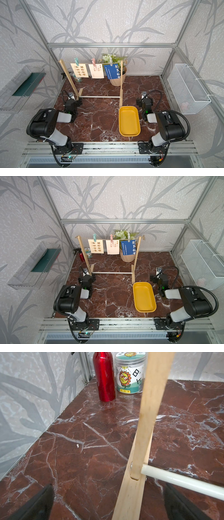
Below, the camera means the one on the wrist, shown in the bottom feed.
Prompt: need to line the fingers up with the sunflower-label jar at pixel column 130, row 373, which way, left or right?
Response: right

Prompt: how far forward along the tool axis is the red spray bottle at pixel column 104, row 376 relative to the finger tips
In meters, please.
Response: approx. 0.227 meters

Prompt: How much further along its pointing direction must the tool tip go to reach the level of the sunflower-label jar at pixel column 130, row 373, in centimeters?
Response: approx. 25.0 centimeters

